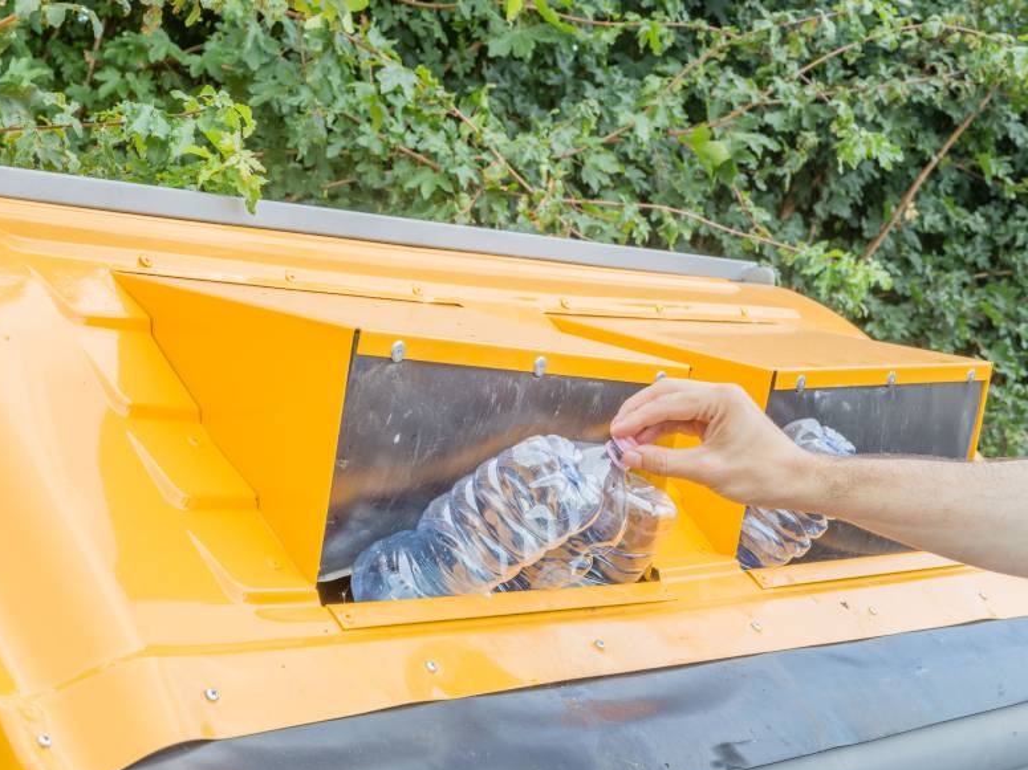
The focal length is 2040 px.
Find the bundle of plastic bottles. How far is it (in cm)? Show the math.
Location: (524, 526)
Edge pixels: (353, 570), (663, 495)
Size in the image = √((663 - 353)² + (570 - 495)²) = 319 px
Real size ≈ 27.0 cm
Depth = focal length · real size / size in the image = 2040 · 27.0 / 319 = 172.7 cm
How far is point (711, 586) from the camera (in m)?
1.894
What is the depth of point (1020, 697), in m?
1.984
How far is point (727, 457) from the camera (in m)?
1.703
